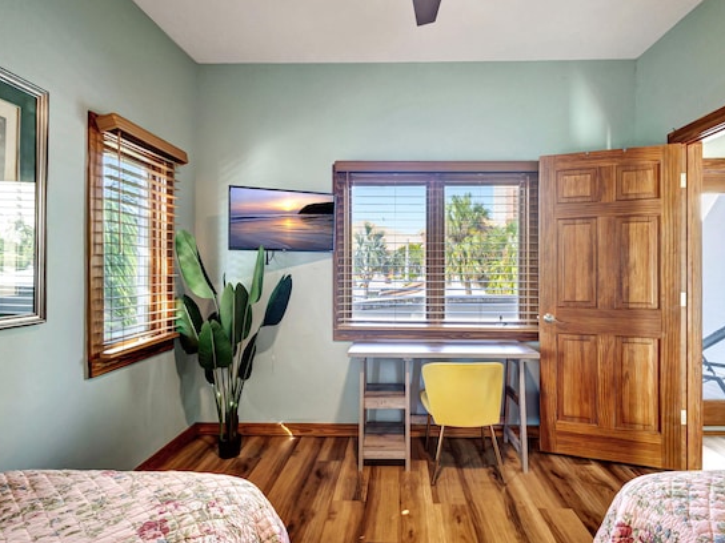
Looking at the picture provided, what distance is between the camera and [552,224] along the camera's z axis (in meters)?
2.76

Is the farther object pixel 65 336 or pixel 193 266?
pixel 193 266

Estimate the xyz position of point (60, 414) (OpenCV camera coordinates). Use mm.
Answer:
(-1444, 689, 1989)

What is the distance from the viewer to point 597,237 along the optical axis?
263 centimetres

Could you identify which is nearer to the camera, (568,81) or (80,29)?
(80,29)

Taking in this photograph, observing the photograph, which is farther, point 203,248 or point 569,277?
point 203,248

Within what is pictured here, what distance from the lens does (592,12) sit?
7.87 feet

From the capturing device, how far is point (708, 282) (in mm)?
3023

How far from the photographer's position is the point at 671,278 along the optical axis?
2.46 m

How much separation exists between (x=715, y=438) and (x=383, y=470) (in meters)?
2.63

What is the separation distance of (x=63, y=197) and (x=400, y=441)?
94.4 inches

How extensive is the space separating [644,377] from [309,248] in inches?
97.5

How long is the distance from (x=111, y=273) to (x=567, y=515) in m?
2.85

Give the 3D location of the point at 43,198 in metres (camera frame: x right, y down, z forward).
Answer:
(-1.43, -0.33, 1.88)

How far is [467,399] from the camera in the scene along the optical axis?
235 centimetres

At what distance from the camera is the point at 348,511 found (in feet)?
6.98

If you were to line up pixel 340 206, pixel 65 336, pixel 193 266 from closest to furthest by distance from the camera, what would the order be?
pixel 65 336, pixel 193 266, pixel 340 206

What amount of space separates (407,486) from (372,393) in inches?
24.0

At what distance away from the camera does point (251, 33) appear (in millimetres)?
2772

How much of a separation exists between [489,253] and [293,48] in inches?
83.6

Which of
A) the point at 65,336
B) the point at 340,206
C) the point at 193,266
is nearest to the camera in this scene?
the point at 65,336

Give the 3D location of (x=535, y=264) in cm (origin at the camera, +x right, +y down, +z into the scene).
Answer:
(136, -6, 300)

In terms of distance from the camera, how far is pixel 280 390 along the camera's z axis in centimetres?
317
